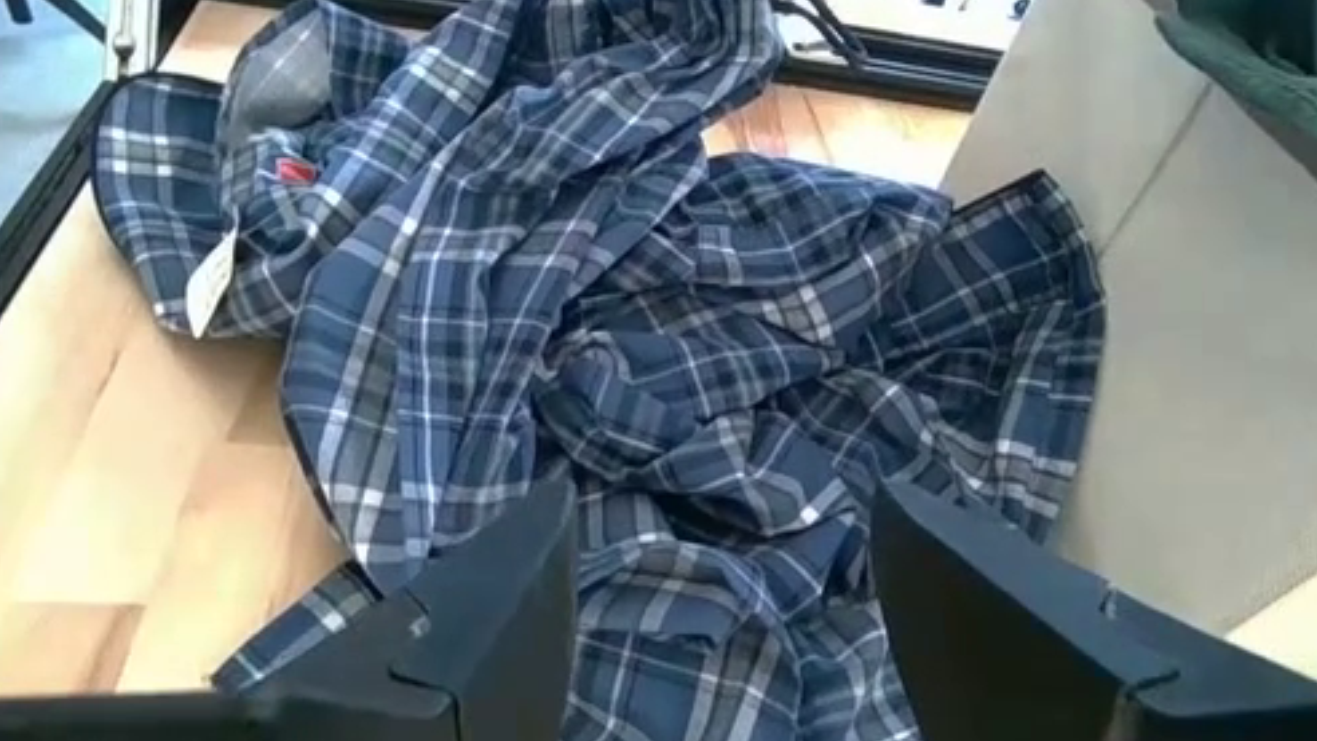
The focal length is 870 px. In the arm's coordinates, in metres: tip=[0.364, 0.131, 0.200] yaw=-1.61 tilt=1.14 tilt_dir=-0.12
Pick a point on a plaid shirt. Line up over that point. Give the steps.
Plaid shirt: pixel (622, 343)
Spot straight below the gripper: below the picture
Offset right in the picture ≈ 0.003 m
Offset up in the picture ≈ 0.179 m
Picture right, in the arm's axes = (cos(yaw), sin(yaw)) = (cos(-1.61), sin(-1.61)) = (-0.039, -0.999)
Picture up, in the arm's axes = (-sin(yaw), cos(yaw)) = (0.999, -0.039)
Move = offset right × picture right + offset up × picture up = 0.003 × (-0.039, -0.999) + 0.179 × (0.999, -0.039) = (0.179, -0.010) m
Goal = tip + move = (0.364, 0.131) + (0.179, -0.010) = (0.543, 0.121) m
Distance to move = √(0.179² + (-0.010)²) = 0.179 m
Lined up already (within 0.02 m)? 0.179 ≥ 0.02, so no
